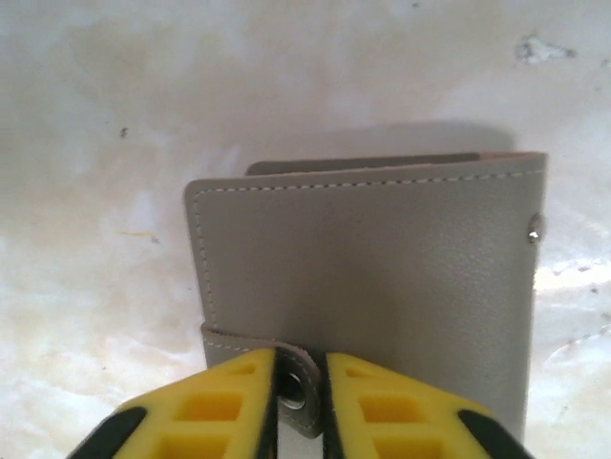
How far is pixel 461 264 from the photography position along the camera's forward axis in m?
0.077

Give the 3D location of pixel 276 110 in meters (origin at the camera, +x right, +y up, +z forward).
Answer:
(-0.006, 0.031, 0.096)

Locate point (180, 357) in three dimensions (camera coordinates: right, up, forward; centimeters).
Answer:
(-3.8, -4.0, 12.2)

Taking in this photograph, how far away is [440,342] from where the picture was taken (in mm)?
83

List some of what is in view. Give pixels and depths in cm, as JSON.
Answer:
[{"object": "small metal rivet", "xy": [535, 228], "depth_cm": 7.8}, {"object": "pale marbled table", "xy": [115, 115], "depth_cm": 10.4}]

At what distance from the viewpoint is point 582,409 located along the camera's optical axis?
0.102 m

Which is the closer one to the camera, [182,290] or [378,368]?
[378,368]

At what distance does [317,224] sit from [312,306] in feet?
0.065

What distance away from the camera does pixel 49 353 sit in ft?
0.433

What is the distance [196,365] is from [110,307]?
34 millimetres

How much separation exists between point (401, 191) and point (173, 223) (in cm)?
6.7

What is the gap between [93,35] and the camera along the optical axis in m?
0.100

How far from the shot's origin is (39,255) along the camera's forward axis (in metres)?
0.122

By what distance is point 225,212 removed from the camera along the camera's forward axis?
0.290ft

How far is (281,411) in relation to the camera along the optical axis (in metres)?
0.095

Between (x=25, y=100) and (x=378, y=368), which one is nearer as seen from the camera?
(x=378, y=368)

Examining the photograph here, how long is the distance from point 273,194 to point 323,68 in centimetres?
3.5

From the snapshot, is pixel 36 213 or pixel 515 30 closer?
pixel 515 30
